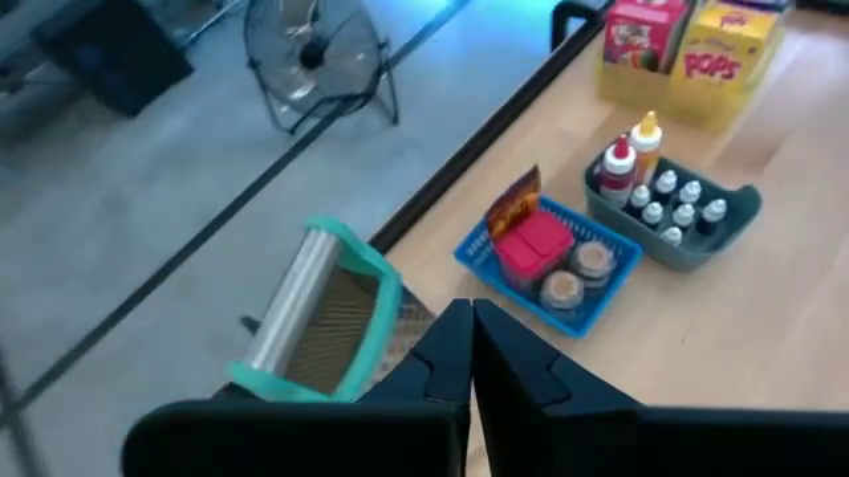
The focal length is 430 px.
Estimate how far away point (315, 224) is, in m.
0.270
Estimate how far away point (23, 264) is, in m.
1.942
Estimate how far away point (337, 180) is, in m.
1.780
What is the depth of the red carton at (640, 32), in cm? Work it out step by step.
True span ~ 7.9 cm
Endpoints: (607, 28), (679, 37)
Apparent span = sqrt((679 - 607)**2 + (37 - 28)**2) = 73 px
Distance from the camera = focal length * true span / apparent span = 430 * 7.9 / 73 = 46.5 cm
